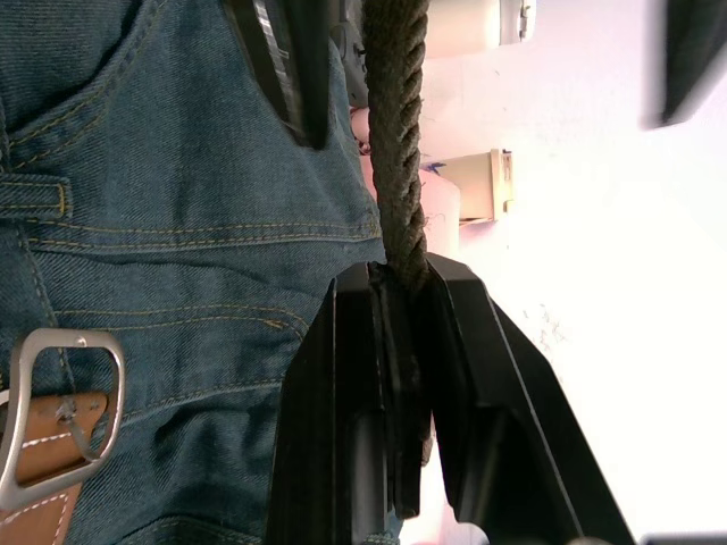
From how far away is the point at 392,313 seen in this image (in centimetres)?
7.5

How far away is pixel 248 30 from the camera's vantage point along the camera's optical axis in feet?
0.233

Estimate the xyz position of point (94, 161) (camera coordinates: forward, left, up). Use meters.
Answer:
(0.132, 0.080, 0.032)

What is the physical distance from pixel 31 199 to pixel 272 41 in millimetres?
87

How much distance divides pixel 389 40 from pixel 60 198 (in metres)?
0.102

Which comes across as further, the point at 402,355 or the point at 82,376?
the point at 82,376

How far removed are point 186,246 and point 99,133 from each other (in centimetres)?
4.5

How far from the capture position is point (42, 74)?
4.72 inches

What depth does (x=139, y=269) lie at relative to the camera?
145 mm

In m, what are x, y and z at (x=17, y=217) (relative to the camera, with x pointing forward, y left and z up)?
(0.114, 0.089, 0.013)

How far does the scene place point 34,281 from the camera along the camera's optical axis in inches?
4.69

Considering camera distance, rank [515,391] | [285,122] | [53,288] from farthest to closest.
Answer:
[53,288] > [285,122] > [515,391]

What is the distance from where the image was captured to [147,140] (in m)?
0.151

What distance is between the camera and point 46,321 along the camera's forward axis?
0.121 meters

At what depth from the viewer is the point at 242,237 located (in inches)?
6.73

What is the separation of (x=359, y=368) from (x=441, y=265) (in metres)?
0.027

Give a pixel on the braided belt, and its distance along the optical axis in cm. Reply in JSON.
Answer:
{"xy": [399, 125], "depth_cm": 8.0}
